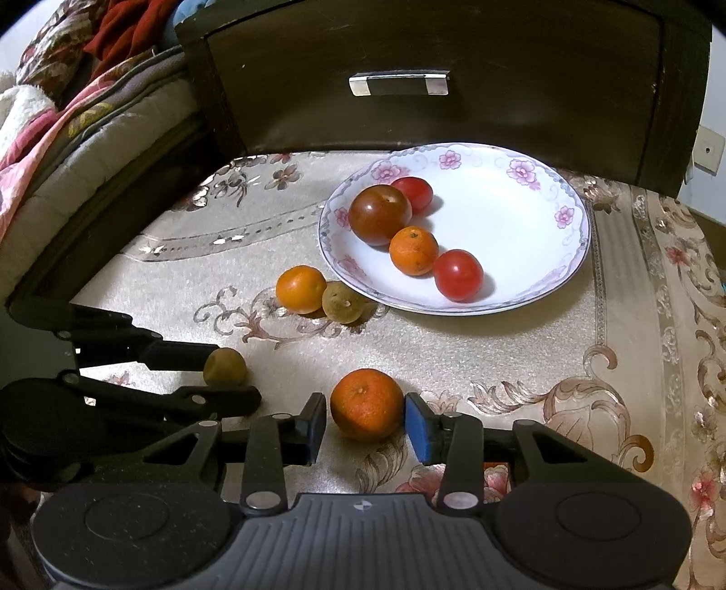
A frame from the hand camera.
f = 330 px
<question>Is the surface at [539, 282] less than 9 centimetres out from the lens? Yes or no?</question>
<answer>no</answer>
<question>The surface at [365, 114] or the surface at [372, 448]: which one is nearer the camera?</question>
<answer>the surface at [372, 448]</answer>
<question>Distance of the surface at [244, 337] from the lens?</question>
<answer>21.7 centimetres</answer>
<question>How much farther from the viewer is the surface at [526, 158] than the surface at [201, 459]?</question>
<answer>15.3 centimetres</answer>
